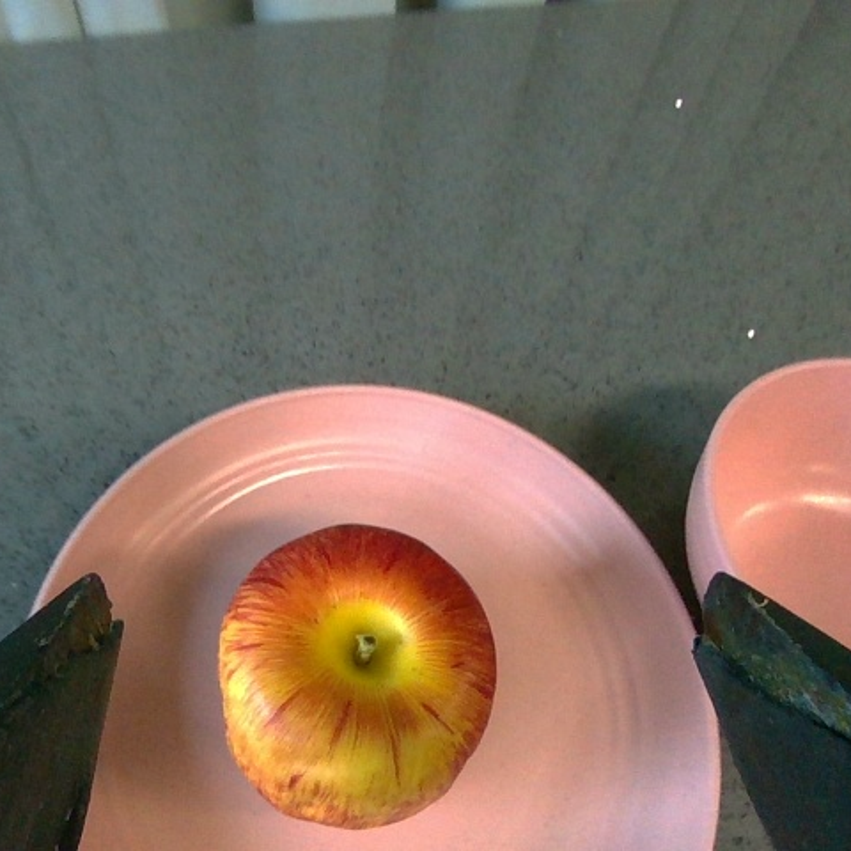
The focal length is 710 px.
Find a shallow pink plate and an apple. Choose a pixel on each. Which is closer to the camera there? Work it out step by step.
Shallow pink plate: at (598, 754), depth ~ 20.8 cm
Apple: at (357, 656), depth ~ 16.3 cm
Comparison: 16.3 < 20.8
Answer: apple
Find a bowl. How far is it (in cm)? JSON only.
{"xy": [795, 491], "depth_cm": 26.3}
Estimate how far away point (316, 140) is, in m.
0.402
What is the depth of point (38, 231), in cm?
34.7
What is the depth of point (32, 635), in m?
0.083
